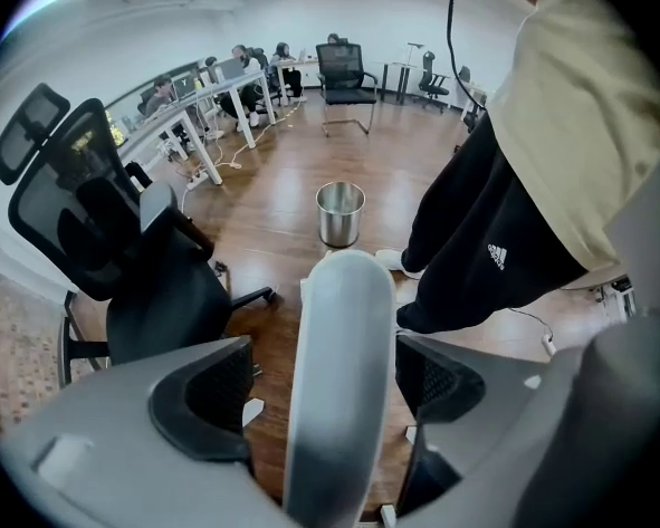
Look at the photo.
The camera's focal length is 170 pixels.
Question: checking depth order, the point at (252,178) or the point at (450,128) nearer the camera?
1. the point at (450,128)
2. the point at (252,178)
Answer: 2

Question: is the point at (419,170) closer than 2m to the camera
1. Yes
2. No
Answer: 1

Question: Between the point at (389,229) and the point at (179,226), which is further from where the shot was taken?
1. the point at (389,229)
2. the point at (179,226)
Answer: 1

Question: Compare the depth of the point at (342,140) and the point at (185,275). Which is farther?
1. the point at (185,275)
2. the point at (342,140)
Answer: 2

